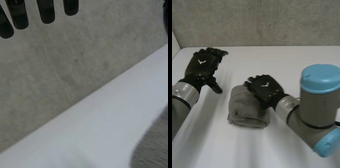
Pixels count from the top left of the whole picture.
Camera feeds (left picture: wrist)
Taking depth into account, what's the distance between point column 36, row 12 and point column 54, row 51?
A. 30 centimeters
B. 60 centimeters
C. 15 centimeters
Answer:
C
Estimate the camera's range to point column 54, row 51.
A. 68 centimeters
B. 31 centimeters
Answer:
A
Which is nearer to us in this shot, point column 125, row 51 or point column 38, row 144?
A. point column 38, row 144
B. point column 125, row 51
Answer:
A
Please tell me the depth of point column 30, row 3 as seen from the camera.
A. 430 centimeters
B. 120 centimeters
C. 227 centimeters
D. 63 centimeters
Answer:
D
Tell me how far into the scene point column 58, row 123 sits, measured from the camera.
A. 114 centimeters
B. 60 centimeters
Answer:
B
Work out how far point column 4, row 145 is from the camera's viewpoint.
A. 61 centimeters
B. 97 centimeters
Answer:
A
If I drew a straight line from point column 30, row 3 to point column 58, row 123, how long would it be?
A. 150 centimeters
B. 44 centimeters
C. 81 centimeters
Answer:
B
